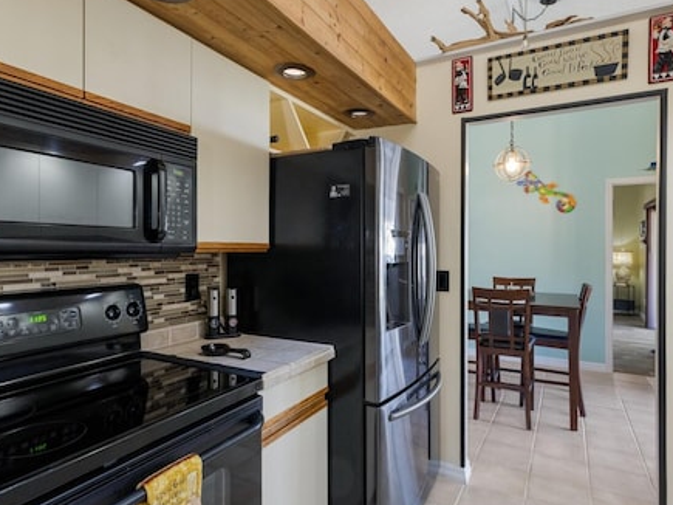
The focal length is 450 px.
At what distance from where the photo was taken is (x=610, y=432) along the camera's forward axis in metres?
3.29

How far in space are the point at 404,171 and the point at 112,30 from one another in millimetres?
1202

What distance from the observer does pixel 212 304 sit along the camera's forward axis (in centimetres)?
200

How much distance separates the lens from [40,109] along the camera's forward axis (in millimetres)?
1123

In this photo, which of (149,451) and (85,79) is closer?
(149,451)

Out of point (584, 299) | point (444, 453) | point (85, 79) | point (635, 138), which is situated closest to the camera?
point (85, 79)

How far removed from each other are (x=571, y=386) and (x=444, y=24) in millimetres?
2836

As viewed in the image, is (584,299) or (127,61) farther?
(584,299)

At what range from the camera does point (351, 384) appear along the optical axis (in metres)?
1.82

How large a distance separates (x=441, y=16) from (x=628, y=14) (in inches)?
58.5

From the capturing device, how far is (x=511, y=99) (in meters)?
2.42

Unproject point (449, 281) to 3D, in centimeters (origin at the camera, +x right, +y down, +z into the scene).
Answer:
(64, 16, 257)

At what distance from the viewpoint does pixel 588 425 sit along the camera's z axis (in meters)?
3.43

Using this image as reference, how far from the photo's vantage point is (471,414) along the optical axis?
362 centimetres

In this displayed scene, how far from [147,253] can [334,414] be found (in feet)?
3.22

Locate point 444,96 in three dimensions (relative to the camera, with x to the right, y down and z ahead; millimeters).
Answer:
(610, -878, 2587)

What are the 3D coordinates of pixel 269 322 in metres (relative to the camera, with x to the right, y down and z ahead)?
(-0.30, 0.32, 2.02)

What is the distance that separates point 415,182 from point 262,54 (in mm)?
861

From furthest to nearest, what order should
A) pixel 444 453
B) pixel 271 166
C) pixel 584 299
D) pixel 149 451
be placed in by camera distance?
pixel 584 299
pixel 444 453
pixel 271 166
pixel 149 451

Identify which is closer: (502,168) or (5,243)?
(5,243)

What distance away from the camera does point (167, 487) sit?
1008 mm

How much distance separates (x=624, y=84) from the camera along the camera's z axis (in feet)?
7.12

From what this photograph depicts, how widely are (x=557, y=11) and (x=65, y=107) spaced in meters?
3.44
